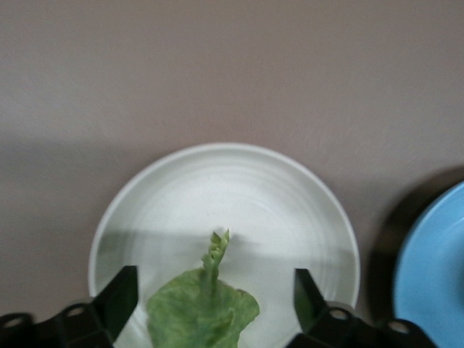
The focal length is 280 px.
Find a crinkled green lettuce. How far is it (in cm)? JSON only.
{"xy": [196, 312], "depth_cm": 19.2}
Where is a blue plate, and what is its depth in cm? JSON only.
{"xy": [429, 277], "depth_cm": 22.8}
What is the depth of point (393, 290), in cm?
21.7
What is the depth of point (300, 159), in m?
0.226
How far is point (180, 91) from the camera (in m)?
0.218
